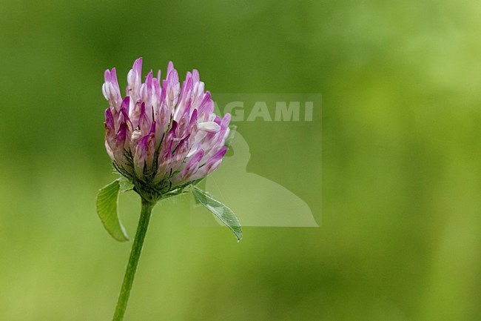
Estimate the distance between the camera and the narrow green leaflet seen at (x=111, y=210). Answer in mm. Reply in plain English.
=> Estimated at 190 mm.
